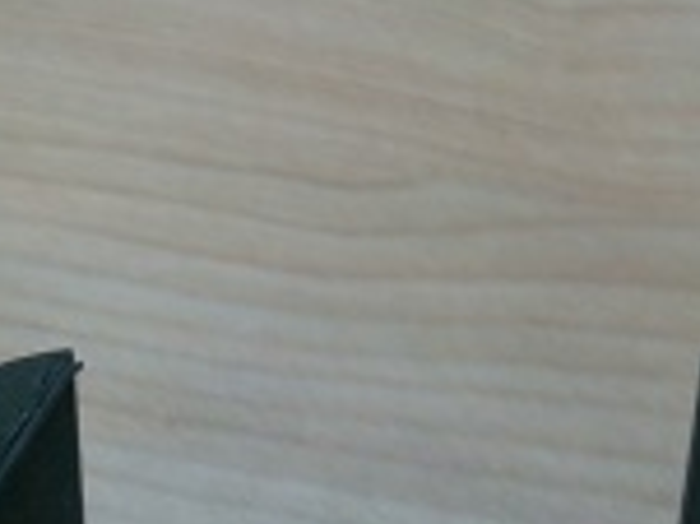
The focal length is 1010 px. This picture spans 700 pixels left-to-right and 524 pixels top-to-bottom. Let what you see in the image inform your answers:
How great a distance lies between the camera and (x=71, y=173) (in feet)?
0.577

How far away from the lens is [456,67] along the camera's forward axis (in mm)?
188

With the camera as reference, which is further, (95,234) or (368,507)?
(95,234)

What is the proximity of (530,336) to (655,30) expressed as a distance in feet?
0.237

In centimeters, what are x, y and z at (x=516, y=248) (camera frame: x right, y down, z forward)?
(2.6, -0.2, 16.3)

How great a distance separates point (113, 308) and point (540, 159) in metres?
0.075

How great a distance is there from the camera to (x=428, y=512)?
0.446 ft

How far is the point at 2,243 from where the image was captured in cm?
16.7

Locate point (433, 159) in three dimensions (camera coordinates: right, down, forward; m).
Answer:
(0.014, -0.017, 0.175)

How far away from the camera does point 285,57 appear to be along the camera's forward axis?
0.191m

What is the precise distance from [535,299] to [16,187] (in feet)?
0.296

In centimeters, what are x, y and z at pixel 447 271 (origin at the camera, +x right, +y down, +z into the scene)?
(1.5, 0.2, 16.0)

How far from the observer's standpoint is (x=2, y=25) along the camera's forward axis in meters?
0.200

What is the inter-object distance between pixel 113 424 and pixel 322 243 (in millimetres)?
44

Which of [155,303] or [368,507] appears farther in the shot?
[155,303]

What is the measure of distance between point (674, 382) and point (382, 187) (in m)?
0.056

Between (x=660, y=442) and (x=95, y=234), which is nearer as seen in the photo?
(x=660, y=442)

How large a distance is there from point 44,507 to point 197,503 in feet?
0.181

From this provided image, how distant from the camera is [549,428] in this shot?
143mm

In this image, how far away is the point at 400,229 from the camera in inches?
6.52

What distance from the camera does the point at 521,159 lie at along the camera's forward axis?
0.174 m
